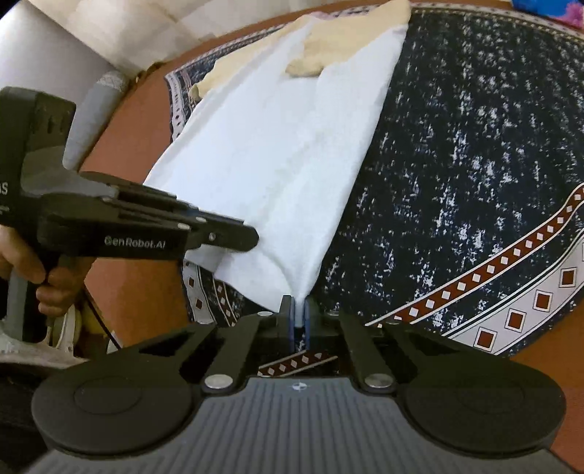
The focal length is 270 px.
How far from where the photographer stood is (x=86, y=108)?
0.714 meters

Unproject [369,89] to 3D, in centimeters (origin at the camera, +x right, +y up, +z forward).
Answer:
(6.3, 13.3, 21.3)

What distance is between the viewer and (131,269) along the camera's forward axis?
29.1 centimetres

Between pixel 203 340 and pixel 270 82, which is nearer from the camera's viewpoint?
pixel 203 340

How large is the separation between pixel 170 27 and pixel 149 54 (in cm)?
20.2

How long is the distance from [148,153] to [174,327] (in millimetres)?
316

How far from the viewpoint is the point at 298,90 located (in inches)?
10.62

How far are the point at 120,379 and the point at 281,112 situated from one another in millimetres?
273

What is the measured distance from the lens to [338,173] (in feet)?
0.621

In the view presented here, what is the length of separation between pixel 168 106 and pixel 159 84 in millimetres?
242

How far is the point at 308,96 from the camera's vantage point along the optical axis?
25.7 cm

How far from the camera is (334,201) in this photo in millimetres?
181

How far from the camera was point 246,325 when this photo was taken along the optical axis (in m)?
0.089

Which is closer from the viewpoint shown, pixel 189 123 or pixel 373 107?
pixel 373 107

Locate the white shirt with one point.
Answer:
(277,160)

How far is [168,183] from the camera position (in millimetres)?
314

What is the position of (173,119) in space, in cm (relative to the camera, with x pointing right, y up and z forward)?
(-21.7, 20.4, 40.4)

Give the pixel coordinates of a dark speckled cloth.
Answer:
(475,153)

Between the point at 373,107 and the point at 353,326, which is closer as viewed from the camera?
the point at 353,326
